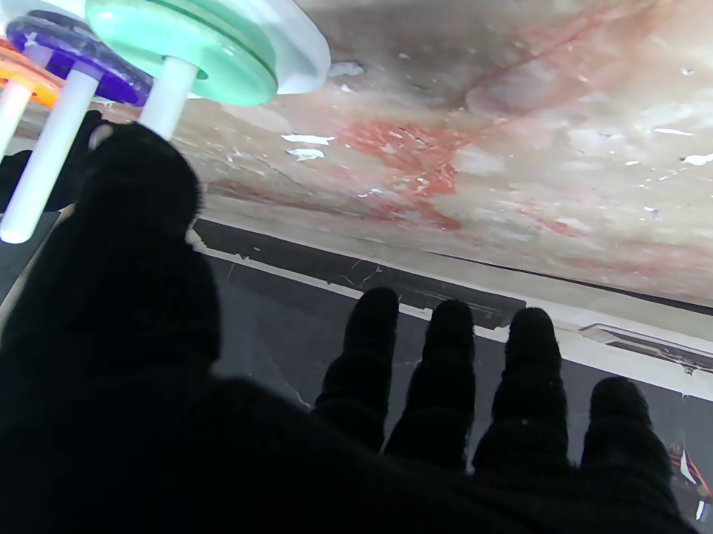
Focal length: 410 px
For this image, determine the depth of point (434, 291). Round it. Somewhere near 56 centimeters.
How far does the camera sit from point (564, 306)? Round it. About 48 centimeters.
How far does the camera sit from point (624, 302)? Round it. 45 centimeters, roughly.
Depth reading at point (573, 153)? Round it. 18 centimeters from the camera.
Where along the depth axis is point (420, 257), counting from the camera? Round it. Depth: 59 centimeters.
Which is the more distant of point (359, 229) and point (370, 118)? Point (359, 229) sits farther back.
